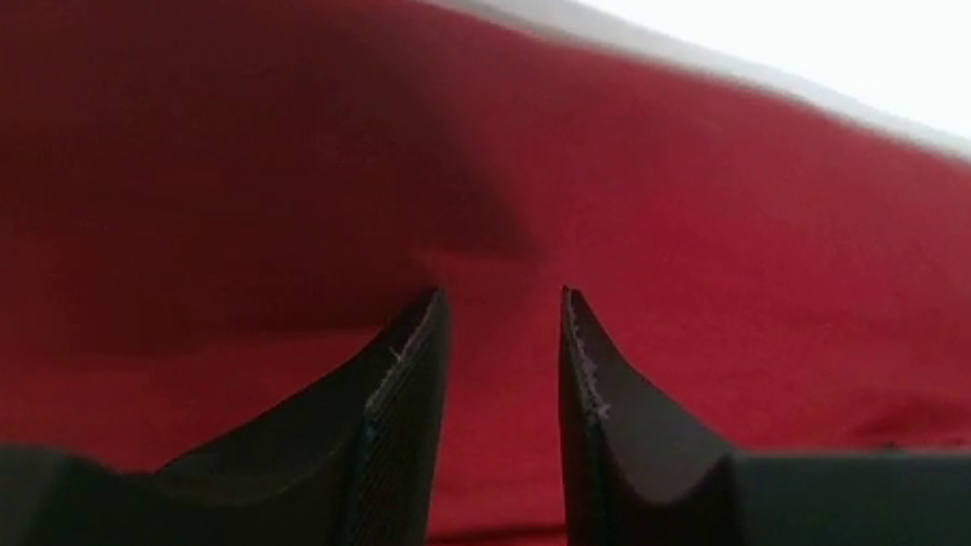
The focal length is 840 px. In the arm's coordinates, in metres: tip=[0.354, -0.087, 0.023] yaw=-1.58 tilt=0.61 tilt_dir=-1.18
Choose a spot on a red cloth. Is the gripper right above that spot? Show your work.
Red cloth: at (155, 168)
Where the gripper would land: (475, 276)
Offset right in the image ≈ -0.046 m
Offset up in the image ≈ 0.040 m
Image right, in the arm's axes = (cos(yaw), sin(yaw)) = (cos(-1.58), sin(-1.58)) = (-0.009, -1.000)
Image up, in the arm's axes = (-sin(yaw), cos(yaw)) = (1.000, -0.009)
Move = offset right × image right + offset up × image up = -0.046 × (-0.009, -1.000) + 0.040 × (1.000, -0.009) = (0.040, 0.046) m
New position = tip + move = (0.354, -0.087) + (0.040, 0.046) = (0.394, -0.041) m
Length of the move = √(0.040² + 0.046²) = 0.061 m
Lined up (within 0.02 m)? 0.061 ≥ 0.02, so no
